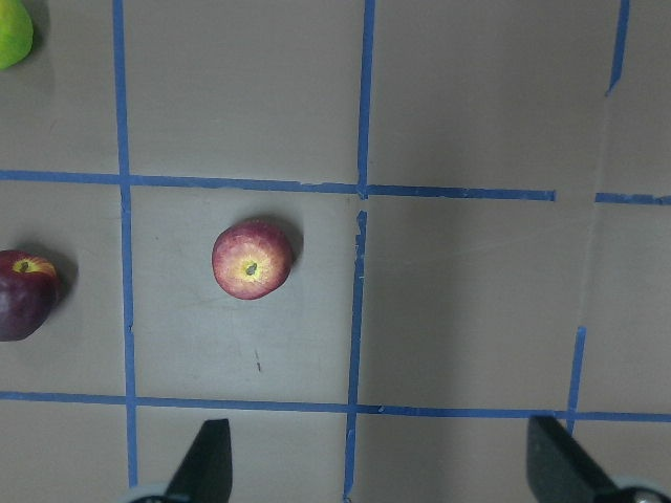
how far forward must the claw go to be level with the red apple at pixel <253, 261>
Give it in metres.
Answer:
Approx. 0.283 m.
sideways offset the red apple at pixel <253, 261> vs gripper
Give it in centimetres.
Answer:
From here, 9.2 cm to the left.
